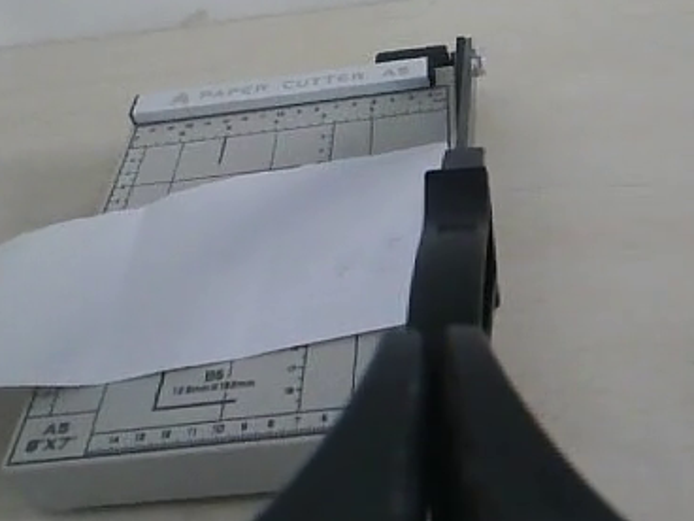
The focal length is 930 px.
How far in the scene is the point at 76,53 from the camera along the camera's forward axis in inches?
25.98

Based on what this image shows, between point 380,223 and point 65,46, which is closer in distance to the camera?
point 380,223

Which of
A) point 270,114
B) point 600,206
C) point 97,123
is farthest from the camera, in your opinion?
point 97,123

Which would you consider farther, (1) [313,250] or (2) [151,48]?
(2) [151,48]

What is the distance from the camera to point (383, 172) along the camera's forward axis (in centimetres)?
44.1

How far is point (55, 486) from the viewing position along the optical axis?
1.269 feet

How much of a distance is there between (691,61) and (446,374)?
1.506ft

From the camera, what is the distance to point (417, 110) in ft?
1.548

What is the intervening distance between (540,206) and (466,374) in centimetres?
36.6

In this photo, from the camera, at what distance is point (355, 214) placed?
1.399ft

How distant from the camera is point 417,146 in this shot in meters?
0.452

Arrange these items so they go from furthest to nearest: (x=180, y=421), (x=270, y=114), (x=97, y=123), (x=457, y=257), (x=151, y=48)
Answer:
(x=151, y=48) → (x=97, y=123) → (x=270, y=114) → (x=180, y=421) → (x=457, y=257)

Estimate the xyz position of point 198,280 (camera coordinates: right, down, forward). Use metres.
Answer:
(-0.064, 0.008, 0.423)

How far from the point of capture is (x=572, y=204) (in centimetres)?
45.5

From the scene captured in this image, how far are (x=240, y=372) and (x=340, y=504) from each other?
30.8cm

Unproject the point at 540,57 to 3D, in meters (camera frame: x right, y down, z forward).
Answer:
(0.115, -0.120, 0.541)

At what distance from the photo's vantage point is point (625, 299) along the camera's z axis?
0.410 meters

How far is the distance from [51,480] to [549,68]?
334 mm

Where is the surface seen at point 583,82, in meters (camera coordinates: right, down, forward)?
(0.135, -0.101, 0.517)

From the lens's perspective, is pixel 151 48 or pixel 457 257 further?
pixel 151 48

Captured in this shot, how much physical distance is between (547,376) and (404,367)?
300 mm

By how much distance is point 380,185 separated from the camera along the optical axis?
436mm

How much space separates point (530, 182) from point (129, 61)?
30.8 centimetres
